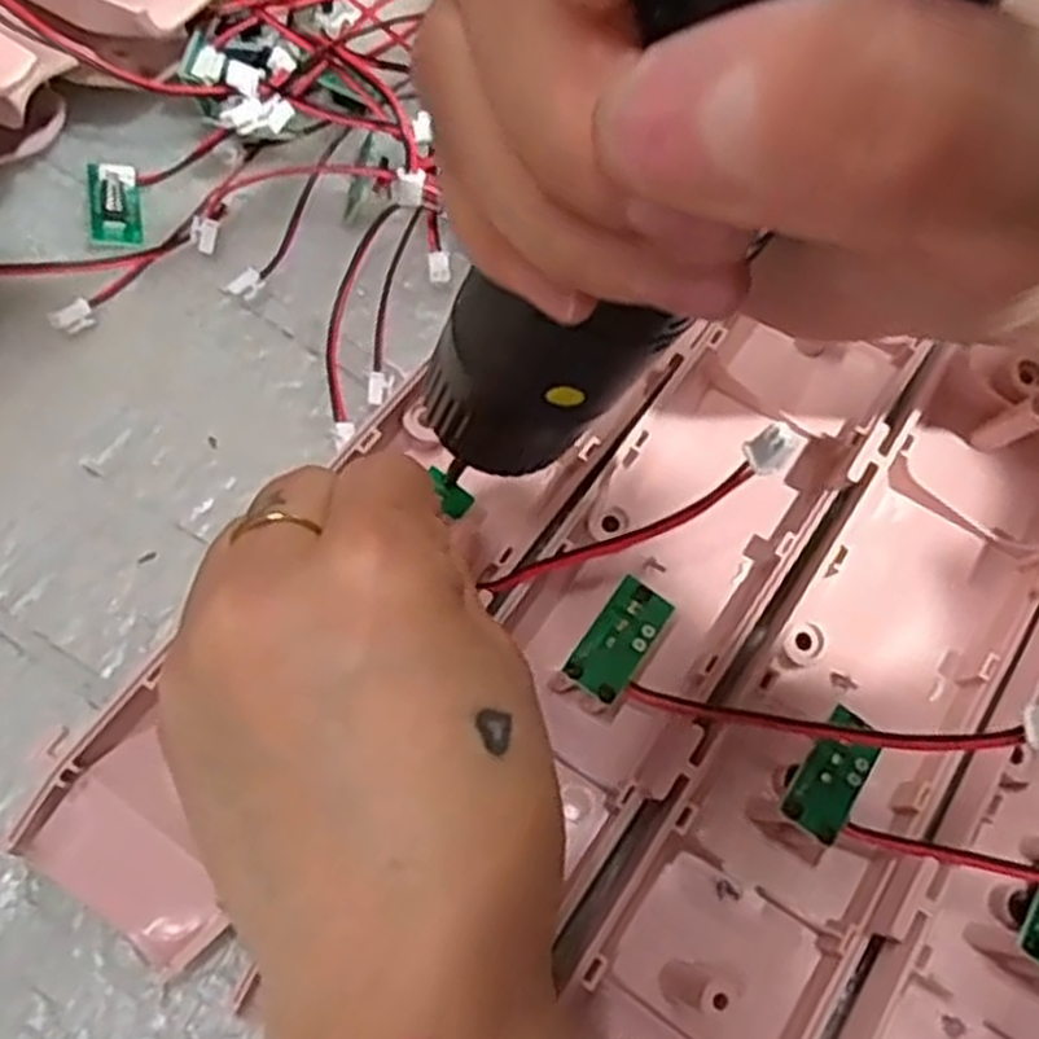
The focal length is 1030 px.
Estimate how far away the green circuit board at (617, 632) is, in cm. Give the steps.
Edges: (654, 591), (583, 691)
Real span ≈ 2.9 cm
Span in pixels = √((654 − 583)² + (691 − 591)²) = 123 px
Distance from the camera = focal length × real span / span in pixels = 1030 × 2.9 / 123 = 24.3 cm
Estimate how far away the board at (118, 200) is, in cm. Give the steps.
Edges: (113, 164), (118, 247)
Real span ≈ 2.4 cm
Span in pixels = √((118 − 113)² + (247 − 164)²) = 83 px
Distance from the camera = focal length × real span / span in pixels = 1030 × 2.4 / 83 = 29.8 cm
